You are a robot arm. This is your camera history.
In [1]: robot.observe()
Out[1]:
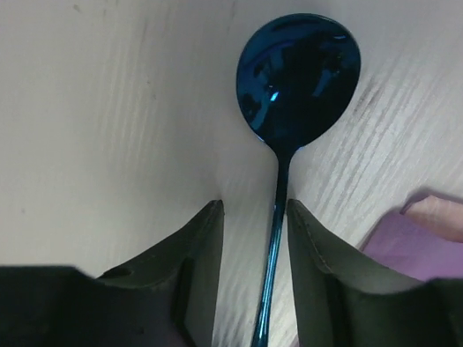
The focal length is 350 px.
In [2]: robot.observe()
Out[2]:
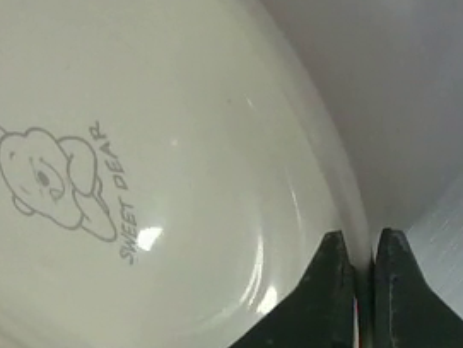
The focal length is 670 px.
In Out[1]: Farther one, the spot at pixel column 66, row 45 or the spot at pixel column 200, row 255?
Of the spot at pixel column 66, row 45 and the spot at pixel column 200, row 255, the camera is farther from the spot at pixel column 66, row 45.
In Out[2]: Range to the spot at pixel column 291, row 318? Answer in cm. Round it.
The distance from the camera to the spot at pixel column 291, row 318 is 9 centimetres.
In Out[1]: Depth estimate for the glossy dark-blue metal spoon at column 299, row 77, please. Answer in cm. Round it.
Relative to the camera, the glossy dark-blue metal spoon at column 299, row 77 sits at a depth of 11 centimetres.
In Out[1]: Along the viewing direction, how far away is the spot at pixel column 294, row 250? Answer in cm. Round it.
The range from the camera to the spot at pixel column 294, row 250 is 12 centimetres.
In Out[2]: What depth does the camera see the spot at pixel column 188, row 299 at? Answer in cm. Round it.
The picture puts the spot at pixel column 188, row 299 at a depth of 19 centimetres.
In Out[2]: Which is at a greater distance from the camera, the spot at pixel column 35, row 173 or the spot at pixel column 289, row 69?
Between the spot at pixel column 289, row 69 and the spot at pixel column 35, row 173, the one that lies farther from the camera is the spot at pixel column 35, row 173.
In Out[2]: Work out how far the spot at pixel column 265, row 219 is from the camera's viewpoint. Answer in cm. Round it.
The estimated depth of the spot at pixel column 265, row 219 from the camera is 16 centimetres.
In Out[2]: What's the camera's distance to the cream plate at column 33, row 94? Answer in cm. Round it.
From where the picture was taken, the cream plate at column 33, row 94 is about 17 centimetres away.
